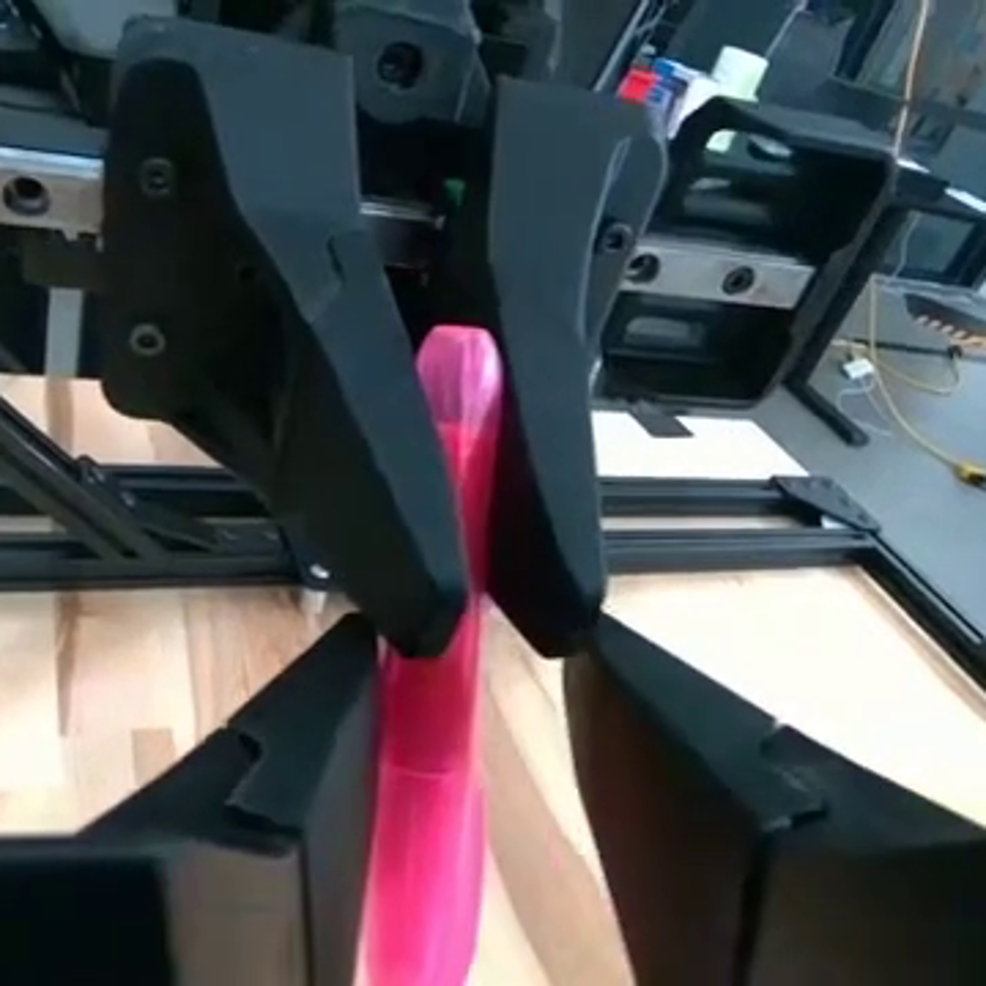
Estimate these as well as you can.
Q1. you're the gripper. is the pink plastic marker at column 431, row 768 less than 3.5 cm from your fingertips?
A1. yes

